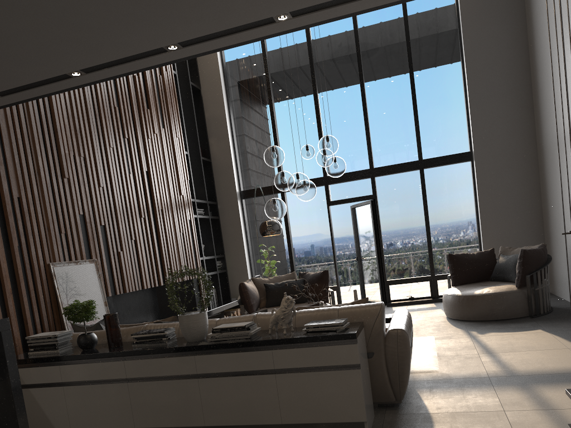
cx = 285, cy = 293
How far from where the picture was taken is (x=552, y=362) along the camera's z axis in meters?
4.26

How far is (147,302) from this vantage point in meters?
7.33

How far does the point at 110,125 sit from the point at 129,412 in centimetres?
402

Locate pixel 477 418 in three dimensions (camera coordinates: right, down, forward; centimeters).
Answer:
(128, 83, 324)

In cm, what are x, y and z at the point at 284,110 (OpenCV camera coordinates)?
(-3, -345, 920)

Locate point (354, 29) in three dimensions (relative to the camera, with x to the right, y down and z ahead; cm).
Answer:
(122, -464, 859)

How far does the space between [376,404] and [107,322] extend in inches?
85.3

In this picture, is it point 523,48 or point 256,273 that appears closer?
point 523,48

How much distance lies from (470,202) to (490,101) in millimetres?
1656

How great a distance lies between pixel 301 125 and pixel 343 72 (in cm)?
118

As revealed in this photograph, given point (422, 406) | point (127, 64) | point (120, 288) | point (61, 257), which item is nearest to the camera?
point (127, 64)

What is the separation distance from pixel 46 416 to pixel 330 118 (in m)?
7.17

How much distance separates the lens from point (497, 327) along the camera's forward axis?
596 centimetres

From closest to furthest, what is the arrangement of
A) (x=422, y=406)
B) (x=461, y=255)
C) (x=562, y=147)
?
(x=422, y=406)
(x=562, y=147)
(x=461, y=255)

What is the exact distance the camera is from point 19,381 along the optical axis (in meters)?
2.05

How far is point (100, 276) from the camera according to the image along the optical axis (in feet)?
18.2

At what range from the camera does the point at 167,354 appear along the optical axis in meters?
3.48

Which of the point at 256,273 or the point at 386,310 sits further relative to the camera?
the point at 256,273

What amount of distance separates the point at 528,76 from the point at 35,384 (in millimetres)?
8232

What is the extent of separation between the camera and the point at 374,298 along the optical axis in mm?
9459

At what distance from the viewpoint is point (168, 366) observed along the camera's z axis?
11.5 feet

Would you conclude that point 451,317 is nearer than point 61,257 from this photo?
No

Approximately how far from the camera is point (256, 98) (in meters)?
9.31
